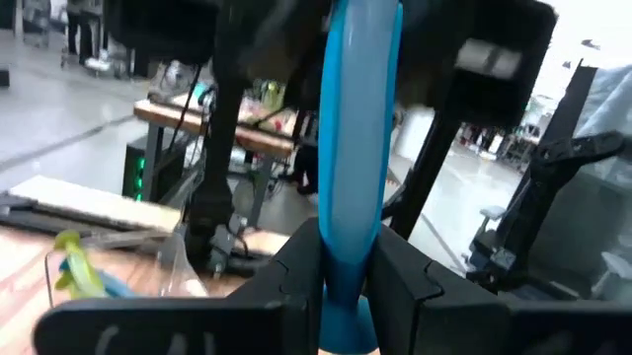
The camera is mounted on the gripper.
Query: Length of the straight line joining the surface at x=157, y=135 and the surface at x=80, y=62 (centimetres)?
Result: 472.2
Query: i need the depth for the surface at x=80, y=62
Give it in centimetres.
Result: 492.5
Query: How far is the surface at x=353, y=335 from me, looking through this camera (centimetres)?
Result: 9.2
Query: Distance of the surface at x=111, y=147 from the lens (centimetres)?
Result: 294.4
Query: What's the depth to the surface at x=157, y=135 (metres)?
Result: 1.572
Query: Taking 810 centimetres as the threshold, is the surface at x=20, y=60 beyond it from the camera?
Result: no
